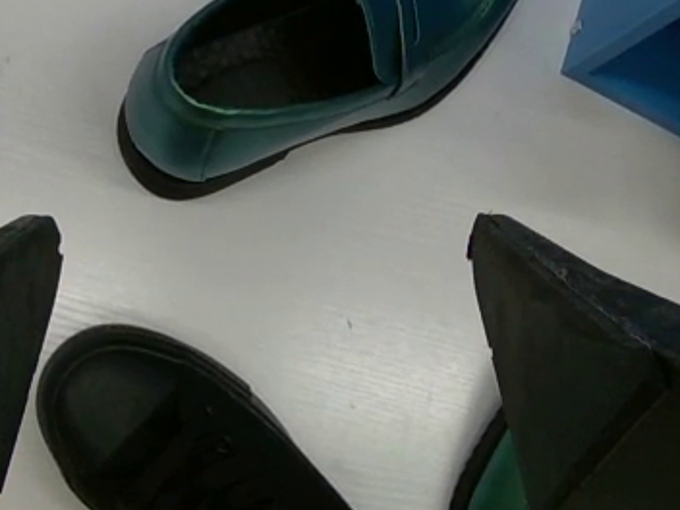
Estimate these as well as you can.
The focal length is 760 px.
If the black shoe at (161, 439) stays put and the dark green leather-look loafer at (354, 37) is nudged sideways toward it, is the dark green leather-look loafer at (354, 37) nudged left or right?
left

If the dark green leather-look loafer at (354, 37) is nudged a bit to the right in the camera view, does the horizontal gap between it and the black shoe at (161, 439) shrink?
no

